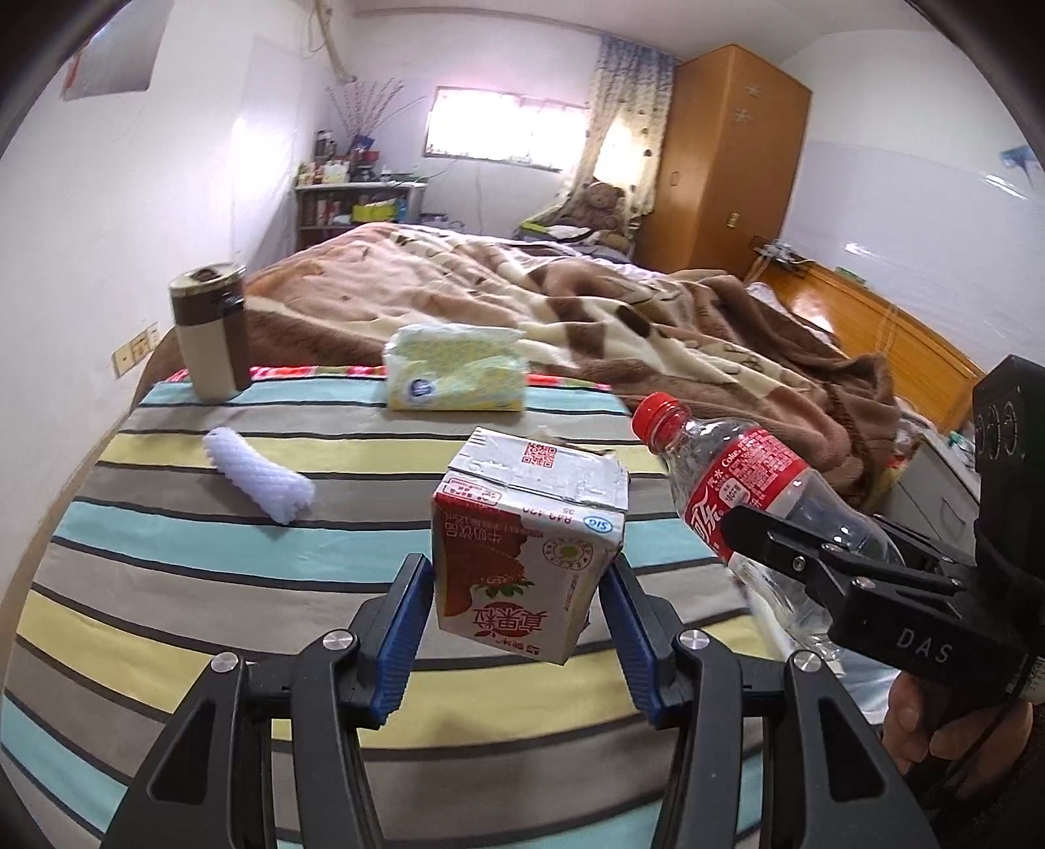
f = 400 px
will need to grip the carton @ (x=528, y=520), how wide is it
A rough figure will do. Say it as you would aloud. two inches
what's the real distance the striped blanket @ (x=524, y=761) to the brown blanket @ (x=687, y=334)
A rough figure will do. Say it as you would aloud. thirty-eight inches
Taking depth into account, what's the distance between the carton @ (x=528, y=520) and the small white roll @ (x=277, y=490)? A rough figure will do. Say it as you would aloud. nine inches
As seen in the photo, which lies farther from the camera: the brown blanket @ (x=687, y=334) or the carton @ (x=528, y=520)? the brown blanket
